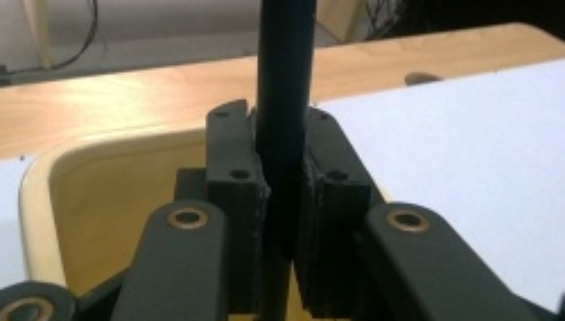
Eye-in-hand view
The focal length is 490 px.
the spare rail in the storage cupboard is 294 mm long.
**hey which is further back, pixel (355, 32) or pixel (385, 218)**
pixel (355, 32)

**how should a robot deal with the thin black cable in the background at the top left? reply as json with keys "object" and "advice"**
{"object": "black cable", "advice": "keep clear of it so it doesn't snag, and don't pull on it"}

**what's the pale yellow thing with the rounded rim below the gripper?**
it looks like an open plastic tub or bin.

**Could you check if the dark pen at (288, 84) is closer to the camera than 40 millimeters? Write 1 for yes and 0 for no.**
0

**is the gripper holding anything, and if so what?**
yes, it has a dark, straight, rod-like object between its jaws.

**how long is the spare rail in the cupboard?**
294 mm

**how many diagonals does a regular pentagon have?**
a regular pentagon has five diagonals.

